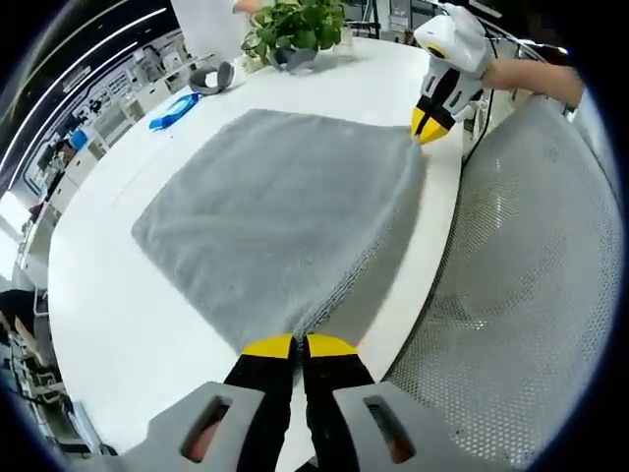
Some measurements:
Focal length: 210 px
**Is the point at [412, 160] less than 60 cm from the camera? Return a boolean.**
True

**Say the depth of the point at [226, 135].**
33.6 cm

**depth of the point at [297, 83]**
44.1 cm

